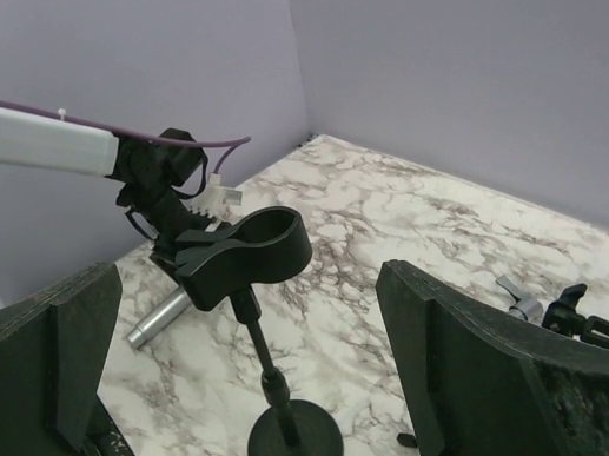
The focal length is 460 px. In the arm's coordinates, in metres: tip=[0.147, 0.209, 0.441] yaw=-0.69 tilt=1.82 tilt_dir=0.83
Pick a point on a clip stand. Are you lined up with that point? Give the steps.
Clip stand: at (296, 450)
Going straight down, the gripper lands: below the image
Gap right in the image ≈ -0.033 m
Gap up in the image ≈ 0.154 m
Image right, in the arm's axes = (cos(yaw), sin(yaw)) = (cos(-0.69), sin(-0.69)) = (0.771, -0.637)
Image up, in the arm's axes = (-sin(yaw), cos(yaw)) = (0.637, 0.771)
Move = gap right * image right + gap up * image up = -0.033 * (0.771, -0.637) + 0.154 * (0.637, 0.771) = (0.073, 0.140) m
New position = tip + move = (0.147, 0.209) + (0.073, 0.140) = (0.220, 0.349) m
Length of the move = sqrt(0.073^2 + 0.140^2) = 0.158 m
Lined up (within 0.02 m)? 0.158 >= 0.02, so no
